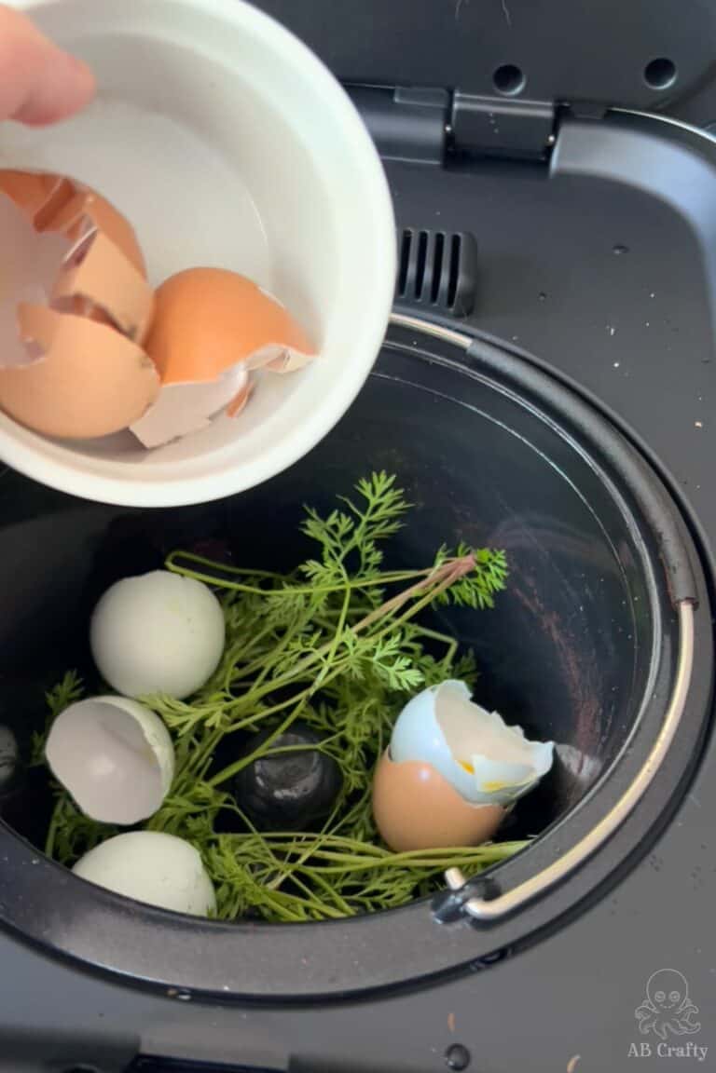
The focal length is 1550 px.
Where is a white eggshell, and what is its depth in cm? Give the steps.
Position in the image: (469, 745)
Endpoints: (401, 713), (538, 779)
Apparent size = √((538 - 401)² + (779 - 713)²) = 152 px
Actual size ≈ 4.3 cm
Distance from the camera = focal length · actual size / apparent size = 1550 · 4.3 / 152 = 43.8 cm
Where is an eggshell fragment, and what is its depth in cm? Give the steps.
Position in the image: (213, 347)
Endpoints: (142, 442), (260, 288)
Apparent size = √((260 - 142)² + (442 - 288)²) = 194 px
Actual size ≈ 4.9 cm
Distance from the camera = focal length · actual size / apparent size = 1550 · 4.9 / 194 = 39.1 cm
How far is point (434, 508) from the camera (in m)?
0.488
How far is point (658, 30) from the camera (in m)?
0.431
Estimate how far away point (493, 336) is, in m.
0.443
